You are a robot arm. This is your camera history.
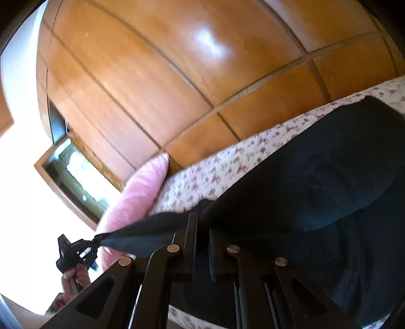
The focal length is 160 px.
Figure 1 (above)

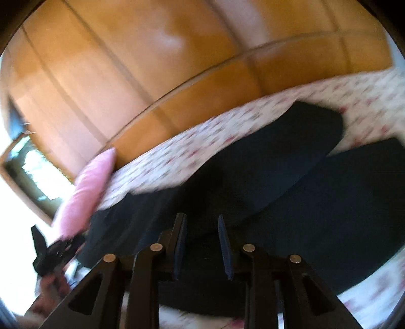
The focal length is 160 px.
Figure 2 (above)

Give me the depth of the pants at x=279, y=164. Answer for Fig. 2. approx. 7.6 inches
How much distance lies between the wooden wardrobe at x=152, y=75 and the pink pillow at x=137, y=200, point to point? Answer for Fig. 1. approx. 19.8 inches
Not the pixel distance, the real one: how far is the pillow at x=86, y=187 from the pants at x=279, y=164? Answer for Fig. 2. approx. 28.4 inches
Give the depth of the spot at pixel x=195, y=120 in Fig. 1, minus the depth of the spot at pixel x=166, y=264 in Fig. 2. 19.2 inches
